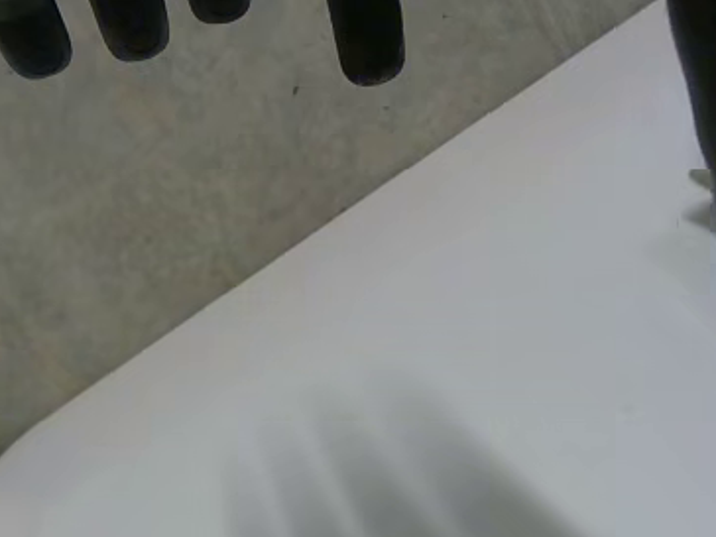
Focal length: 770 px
The point at [301, 240] and the point at [231, 480]: which of them is farther from the lens?
When the point at [301, 240] and the point at [231, 480] are compared by camera distance, the farther is the point at [301, 240].
Is the point at [79, 475] less than 1000 mm out from the lens?
yes
Please estimate how far the point at [301, 240] lies from the point at [24, 343]. (Unit: millimetres)
Going straight from the point at [301, 240] to the point at [24, 343] covers 219 mm.
Is the point at [238, 162] more remote from the camera than the point at [309, 323]?
yes
Distance from camera to the point at [109, 83]: does it exceed 1000 mm?
no
